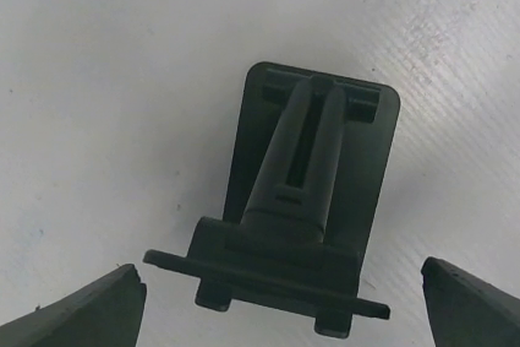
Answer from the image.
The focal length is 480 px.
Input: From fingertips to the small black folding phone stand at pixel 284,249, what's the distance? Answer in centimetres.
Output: 1.6
